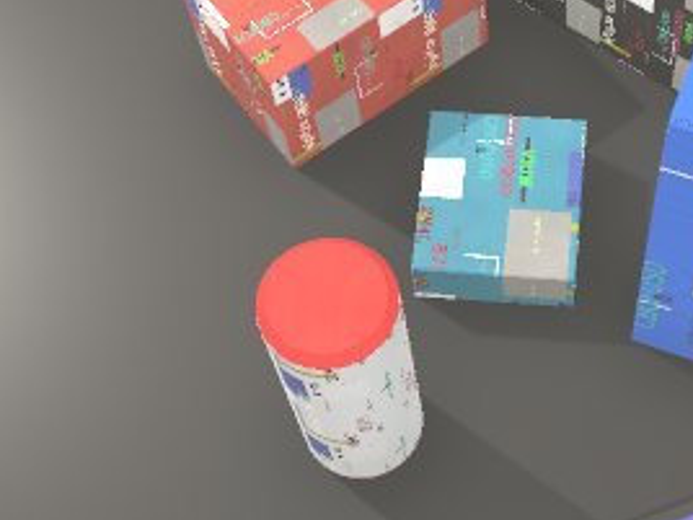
more distant of the surface at (337,303) / the box near (340,6): the box near (340,6)
camera-to-surface at (539,187) distance: 25.7 in
the surface at (456,257) depth value: 25.2 in
spatial distance the surface at (296,86) to the box near (340,6): 1.6 in
